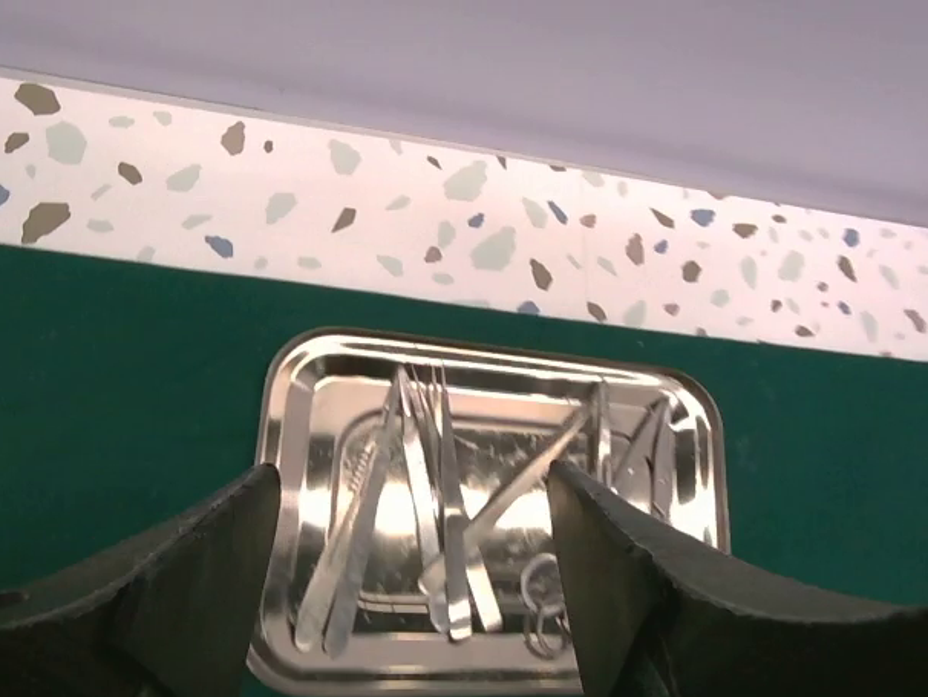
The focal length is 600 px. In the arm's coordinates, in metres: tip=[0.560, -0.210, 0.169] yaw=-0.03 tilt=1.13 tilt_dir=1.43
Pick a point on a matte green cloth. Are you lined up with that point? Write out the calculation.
Matte green cloth: pixel (120, 368)
Where the gripper would land if lowered straight down: (354, 505)
Offset right in the picture ~ -0.111 m
Offset up in the picture ~ 0.060 m
Picture right, in the arm's axes = (cos(yaw), sin(yaw)) = (cos(-0.03), sin(-0.03)) = (1.000, -0.030)
Picture up, in the arm's axes = (-sin(yaw), cos(yaw)) = (0.030, 1.000)
Move = offset right * picture right + offset up * picture up = -0.111 * (1.000, -0.030) + 0.060 * (0.030, 1.000) = (-0.109, 0.063) m
New position = tip + move = (0.560, -0.210) + (-0.109, 0.063) = (0.451, -0.147) m
Length of the move = sqrt((-0.109)**2 + 0.063**2) = 0.126 m
Lined up (within 0.02 m)? 0.126 >= 0.02, so no
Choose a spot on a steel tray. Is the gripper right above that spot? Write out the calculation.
Steel tray: pixel (510, 397)
Where the gripper would land if lowered straight down: (354, 505)
Offset right in the picture ~ 0.079 m
Offset up in the picture ~ 0.057 m
Picture right, in the arm's axes = (cos(yaw), sin(yaw)) = (cos(-0.03), sin(-0.03)) = (1.000, -0.030)
Picture up, in the arm's axes = (-sin(yaw), cos(yaw)) = (0.030, 1.000)
Move = offset right * picture right + offset up * picture up = 0.079 * (1.000, -0.030) + 0.057 * (0.030, 1.000) = (0.081, 0.055) m
New position = tip + move = (0.560, -0.210) + (0.081, 0.055) = (0.641, -0.155) m
Length of the move = sqrt(0.081**2 + 0.055**2) = 0.098 m
Lined up (within 0.02 m)? 0.098 >= 0.02, so no
